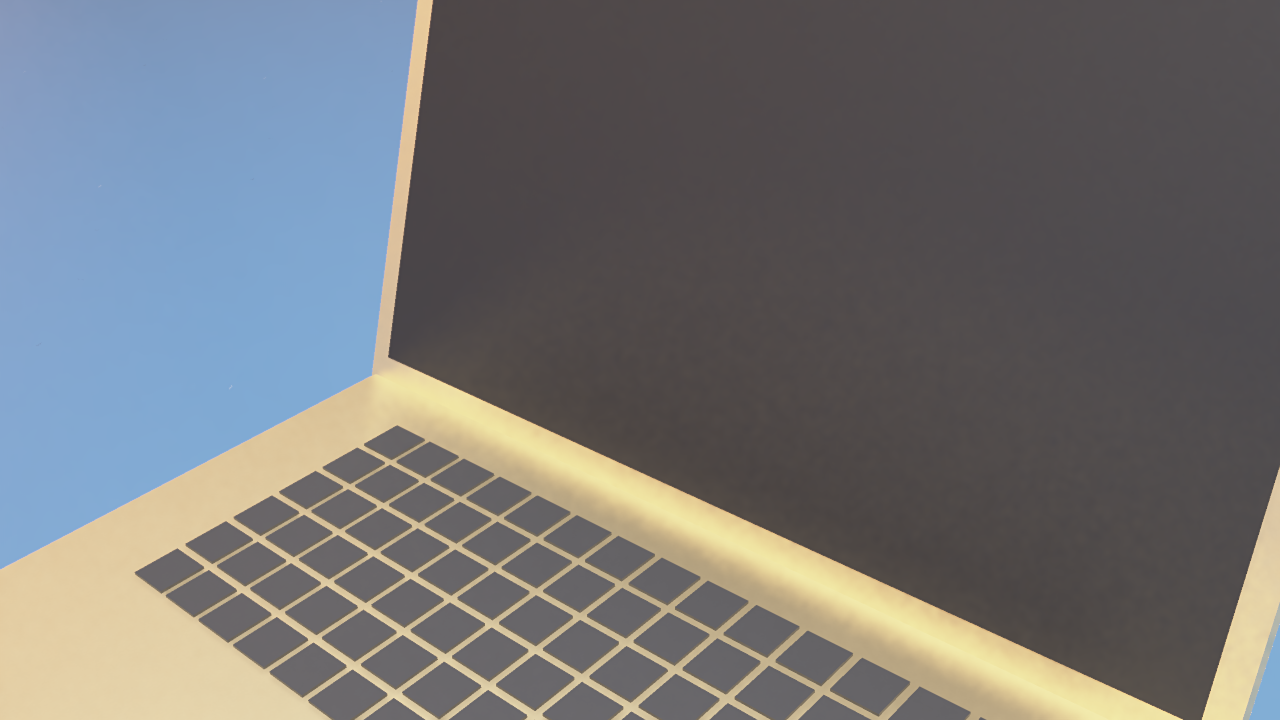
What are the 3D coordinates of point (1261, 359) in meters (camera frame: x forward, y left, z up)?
(0.329, -0.151, 0.000)

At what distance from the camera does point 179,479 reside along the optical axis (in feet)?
1.61

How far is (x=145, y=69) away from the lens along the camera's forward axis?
0.99 metres

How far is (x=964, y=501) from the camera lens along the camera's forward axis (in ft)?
1.26

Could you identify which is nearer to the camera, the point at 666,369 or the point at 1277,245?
the point at 1277,245

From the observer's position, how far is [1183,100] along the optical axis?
33.5 cm

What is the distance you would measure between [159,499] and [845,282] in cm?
25.6

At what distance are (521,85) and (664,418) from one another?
131 mm

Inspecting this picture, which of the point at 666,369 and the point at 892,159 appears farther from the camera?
the point at 666,369

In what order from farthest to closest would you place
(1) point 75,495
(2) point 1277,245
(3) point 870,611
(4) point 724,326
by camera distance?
(1) point 75,495 > (4) point 724,326 > (3) point 870,611 > (2) point 1277,245

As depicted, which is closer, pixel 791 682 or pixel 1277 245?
pixel 1277 245

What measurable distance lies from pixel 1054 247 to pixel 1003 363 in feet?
0.12

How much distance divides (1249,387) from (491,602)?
22.5 centimetres

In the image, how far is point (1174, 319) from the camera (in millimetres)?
341

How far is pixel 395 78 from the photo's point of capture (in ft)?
3.06

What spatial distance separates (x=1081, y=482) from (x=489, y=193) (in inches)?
9.44

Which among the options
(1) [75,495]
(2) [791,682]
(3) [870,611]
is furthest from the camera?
(1) [75,495]

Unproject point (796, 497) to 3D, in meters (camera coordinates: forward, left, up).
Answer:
(0.421, -0.049, -0.043)

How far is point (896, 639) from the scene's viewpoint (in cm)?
39.5

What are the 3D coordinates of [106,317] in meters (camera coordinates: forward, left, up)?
(0.636, 0.252, 0.020)

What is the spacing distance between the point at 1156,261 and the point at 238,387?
38.0 centimetres

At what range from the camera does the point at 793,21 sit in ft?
1.33

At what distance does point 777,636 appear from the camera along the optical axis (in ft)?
1.30
